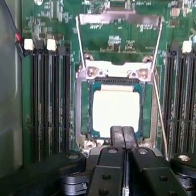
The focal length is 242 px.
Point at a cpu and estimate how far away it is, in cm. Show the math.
Location: (117, 110)
Edge pixels: (92, 111), (139, 111)
Span in pixels = 139 - 92 = 47 px
Real span: about 4.4 cm
Depth = focal length * real span / span in pixels = 242 * 4.4 / 47 = 22.7 cm
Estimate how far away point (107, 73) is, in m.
0.22
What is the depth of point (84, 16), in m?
0.22
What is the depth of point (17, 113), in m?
0.23
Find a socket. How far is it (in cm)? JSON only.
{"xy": [81, 116], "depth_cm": 23.2}
